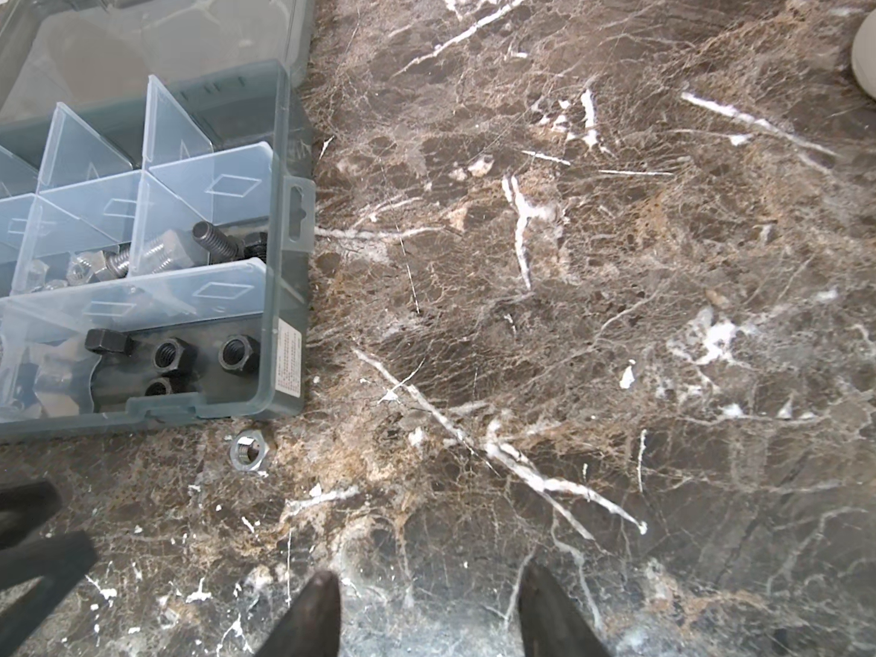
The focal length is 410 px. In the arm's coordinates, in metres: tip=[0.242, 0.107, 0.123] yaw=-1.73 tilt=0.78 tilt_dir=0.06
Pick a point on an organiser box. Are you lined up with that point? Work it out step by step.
Organiser box: at (297, 295)
Where the gripper would land, going straight down: (477, 536)
Error right in the image ≈ -0.095 m
Error up in the image ≈ 0.118 m
Image right, in the arm's axes = (cos(yaw), sin(yaw)) = (cos(-1.73), sin(-1.73)) = (-0.159, -0.987)
Image up, in the arm's axes = (-sin(yaw), cos(yaw)) = (0.987, -0.159)
Move = error right × image right + error up × image up = -0.095 × (-0.159, -0.987) + 0.118 × (0.987, -0.159) = (0.132, 0.075) m
New position = tip + move = (0.242, 0.107) + (0.132, 0.075) = (0.374, 0.182) m
Length of the move = √(0.132² + 0.075²) = 0.152 m
Lined up (within 0.02 m)? 0.152 ≥ 0.02, so no
